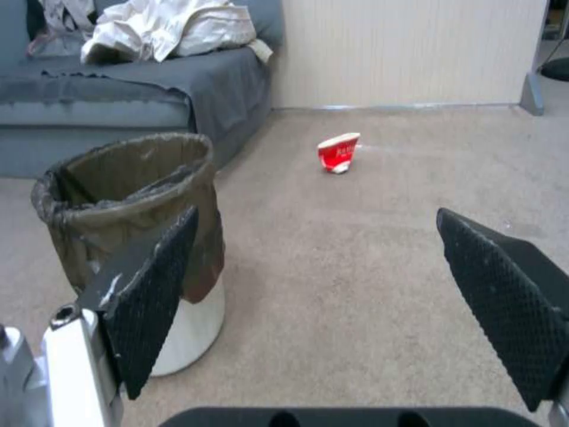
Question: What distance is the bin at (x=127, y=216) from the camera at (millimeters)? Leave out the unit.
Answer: 342

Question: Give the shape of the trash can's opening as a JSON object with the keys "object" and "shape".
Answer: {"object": "trash can opening", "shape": "round"}

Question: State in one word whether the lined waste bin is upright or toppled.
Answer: Upright

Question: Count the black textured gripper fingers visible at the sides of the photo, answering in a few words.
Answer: Two gripper fingers

